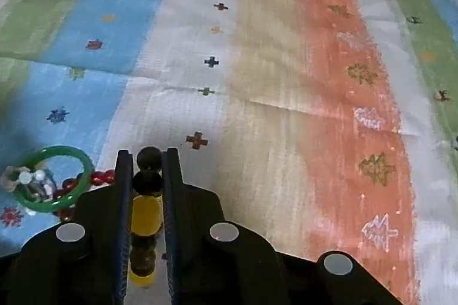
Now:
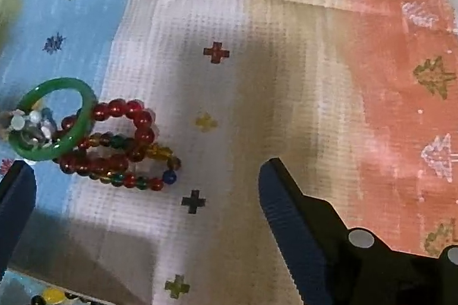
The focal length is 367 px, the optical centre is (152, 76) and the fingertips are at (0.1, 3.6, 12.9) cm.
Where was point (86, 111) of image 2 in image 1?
[86, 176]
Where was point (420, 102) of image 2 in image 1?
[363, 189]
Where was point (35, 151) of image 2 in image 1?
[38, 203]
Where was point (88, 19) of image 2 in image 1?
[89, 99]
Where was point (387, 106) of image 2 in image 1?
[334, 191]
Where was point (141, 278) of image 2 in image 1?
out of view
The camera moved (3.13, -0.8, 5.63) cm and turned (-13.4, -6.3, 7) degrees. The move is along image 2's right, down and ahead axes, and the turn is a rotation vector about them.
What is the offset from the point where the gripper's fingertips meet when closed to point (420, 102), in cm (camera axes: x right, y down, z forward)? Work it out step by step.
Match in image 1: (363, 189)
Lens distortion: too large to triangulate
Depth ≈ 22.9 cm
Right of the camera ≈ 20.8 cm
Down from the camera ≈ 2.0 cm
Offset = (right, down, depth) - fingertips = (20.8, 2.0, 22.9) - (0.1, 3.6, 12.9) = (20.7, -1.6, 10.0) cm
Between the fingers? no
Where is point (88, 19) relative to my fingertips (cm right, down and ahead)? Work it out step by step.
Match in image 1: (89, 99)
Lens distortion: small
With the camera's turn undone = (89, 99) rotated by (13.4, 6.3, -7) degrees = (128, 18)
Shift in x = 128 - 88 = 40 px
Pixels from centre = 128 - 152 = -24 px
Depth = (focal length * move right - pixels from centre * move ahead) / shift = (367 * 3.13 - (-24) * 5.63) / 40 = (1148.71 - (-135.12)) / 40 = 1283.83 / 40 = 32.1 cm
Right of the camera = (x - centre x) * depth / focal length = (88 - 152) * 32.1 / 367 = -5.6 cm
Down from the camera = (y - centre y) * depth / focal length = (19 - 76) * 32.1 / 367 = -5.0 cm
Offset = (right, down, depth) - fingertips = (-5.6, -5.0, 32.1) - (0.1, 3.6, 12.9) = (-5.7, -8.6, 19.2) cm
Between the fingers? no
